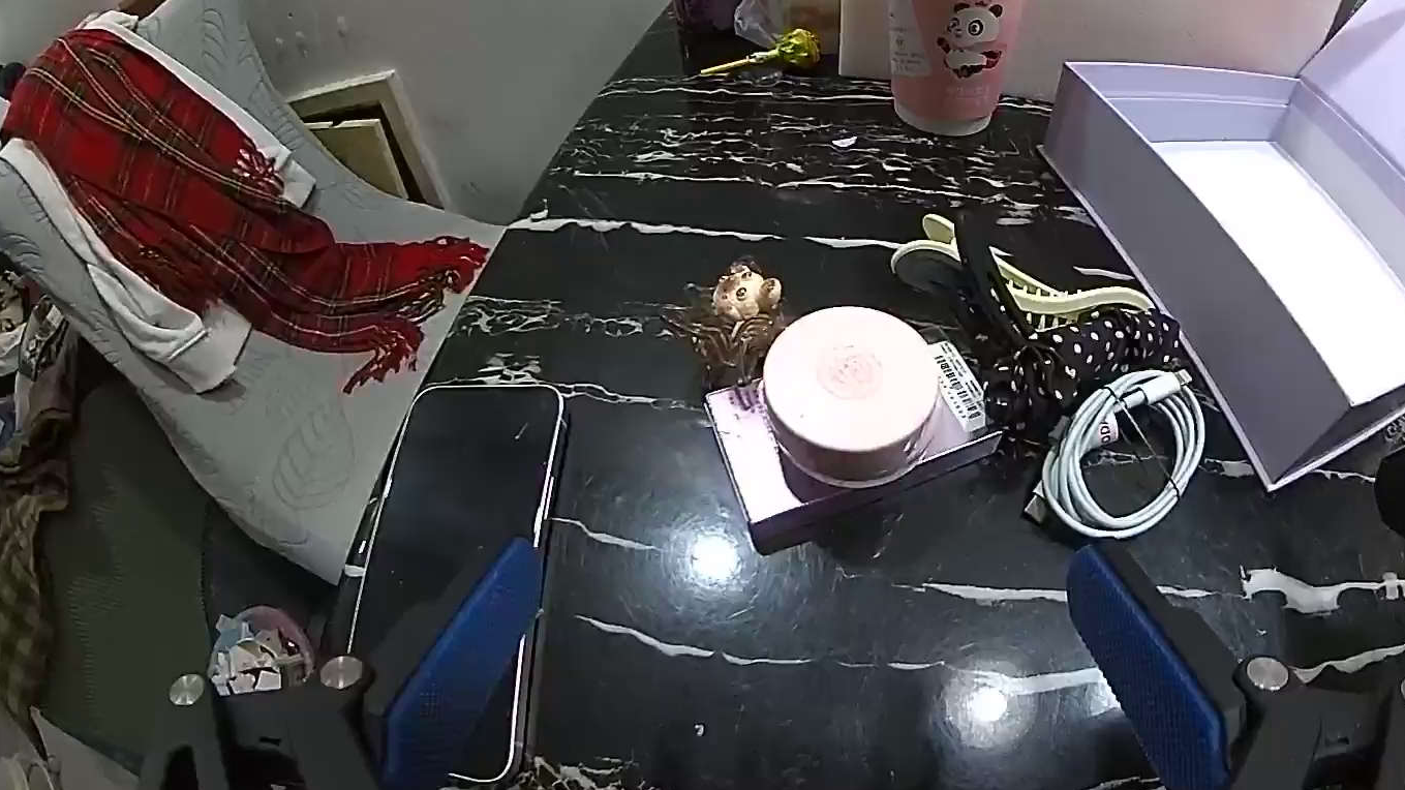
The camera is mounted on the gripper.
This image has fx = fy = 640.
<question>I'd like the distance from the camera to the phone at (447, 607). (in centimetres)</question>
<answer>Maybe 8.0 cm.</answer>
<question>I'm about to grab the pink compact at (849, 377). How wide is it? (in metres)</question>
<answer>Around 0.048 m across.</answer>
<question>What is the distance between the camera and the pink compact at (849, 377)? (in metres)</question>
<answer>Approximately 0.177 m.</answer>
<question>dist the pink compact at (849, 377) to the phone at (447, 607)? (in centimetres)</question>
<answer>About 12.3 cm.</answer>
